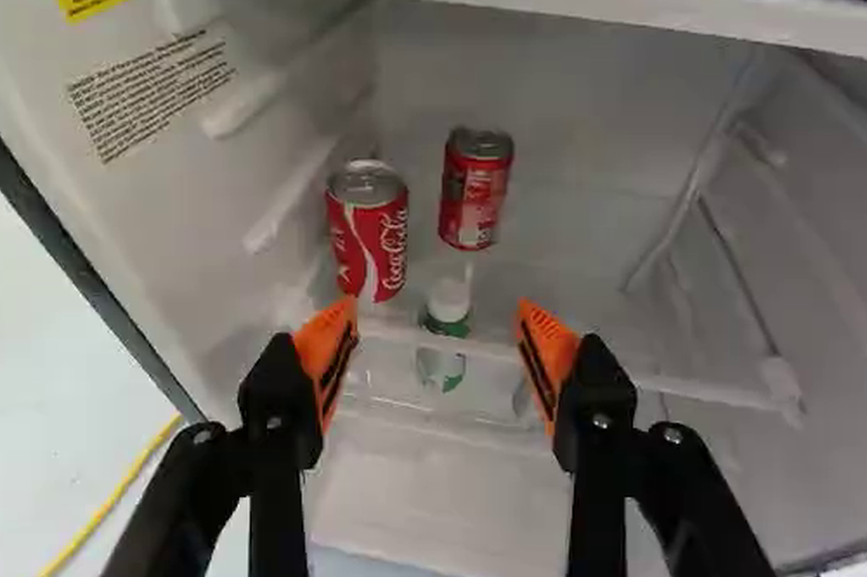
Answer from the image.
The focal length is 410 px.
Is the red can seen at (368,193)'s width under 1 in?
No
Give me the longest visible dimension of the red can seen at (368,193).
Approximately 4.3 in
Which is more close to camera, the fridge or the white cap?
The fridge
